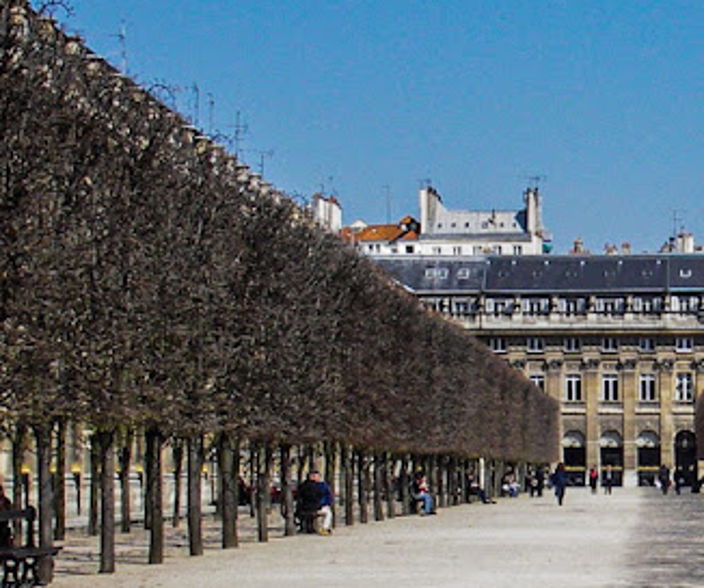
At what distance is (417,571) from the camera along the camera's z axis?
2803cm

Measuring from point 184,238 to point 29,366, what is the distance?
31.5ft

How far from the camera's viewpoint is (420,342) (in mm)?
58339

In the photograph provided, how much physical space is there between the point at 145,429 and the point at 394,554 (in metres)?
5.72

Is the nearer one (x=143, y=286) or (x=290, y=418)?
(x=143, y=286)

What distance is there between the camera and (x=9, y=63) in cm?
2295

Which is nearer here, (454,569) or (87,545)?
(454,569)

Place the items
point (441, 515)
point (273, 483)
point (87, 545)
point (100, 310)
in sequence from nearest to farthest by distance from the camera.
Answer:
point (100, 310) → point (87, 545) → point (441, 515) → point (273, 483)

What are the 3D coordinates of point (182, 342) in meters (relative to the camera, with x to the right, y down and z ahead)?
(-2.85, 0.83, 30.98)

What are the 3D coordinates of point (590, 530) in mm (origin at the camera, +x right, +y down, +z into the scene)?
(6139, 6088, 46416)

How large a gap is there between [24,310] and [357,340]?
25973mm

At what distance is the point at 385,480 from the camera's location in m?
58.4

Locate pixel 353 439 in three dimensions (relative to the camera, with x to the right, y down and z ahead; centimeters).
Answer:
(2, 376, 4694)

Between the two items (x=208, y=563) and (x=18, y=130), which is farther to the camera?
(x=208, y=563)

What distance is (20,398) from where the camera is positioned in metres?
22.3

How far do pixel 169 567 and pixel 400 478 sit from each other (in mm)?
32807

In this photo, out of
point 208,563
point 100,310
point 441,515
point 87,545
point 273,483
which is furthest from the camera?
point 273,483

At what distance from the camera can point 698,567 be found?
96.0ft

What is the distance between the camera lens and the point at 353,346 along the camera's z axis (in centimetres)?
4692

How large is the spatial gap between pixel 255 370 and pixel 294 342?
3643 mm

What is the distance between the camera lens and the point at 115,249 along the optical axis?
89.2ft

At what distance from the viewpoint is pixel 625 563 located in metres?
30.4

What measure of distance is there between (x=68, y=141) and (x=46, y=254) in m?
4.23
